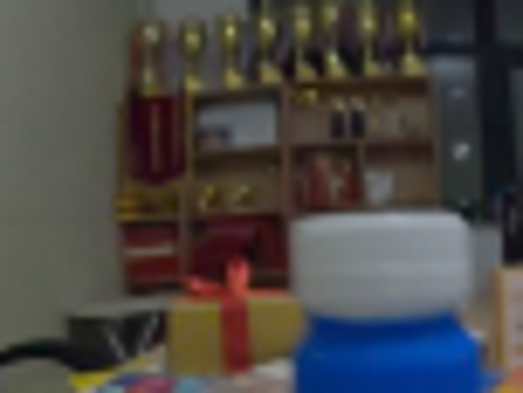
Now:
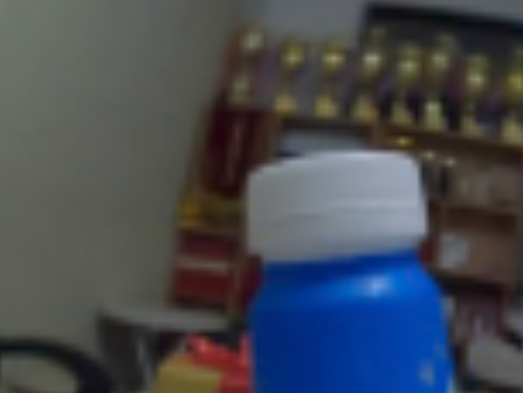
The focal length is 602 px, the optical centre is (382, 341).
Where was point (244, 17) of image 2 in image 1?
[139, 12]
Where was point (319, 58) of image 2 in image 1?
[217, 35]
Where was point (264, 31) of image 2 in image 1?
[160, 21]
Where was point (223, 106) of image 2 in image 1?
[137, 99]
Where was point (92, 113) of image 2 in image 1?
[21, 132]
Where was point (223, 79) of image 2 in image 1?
[132, 74]
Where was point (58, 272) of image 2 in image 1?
[20, 287]
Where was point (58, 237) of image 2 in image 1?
[13, 255]
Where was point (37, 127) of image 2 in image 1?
out of view
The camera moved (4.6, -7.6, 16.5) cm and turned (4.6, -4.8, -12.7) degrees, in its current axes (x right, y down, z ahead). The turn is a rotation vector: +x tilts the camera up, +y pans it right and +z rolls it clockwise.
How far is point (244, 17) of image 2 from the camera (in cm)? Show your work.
Match in image 1: (139, 12)
Lens distortion: too large to triangulate
Depth by eye ≈ 323.1 cm
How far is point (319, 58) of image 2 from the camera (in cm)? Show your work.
Match in image 1: (217, 35)
Lens distortion: too large to triangulate
Depth by eye ≈ 325.0 cm
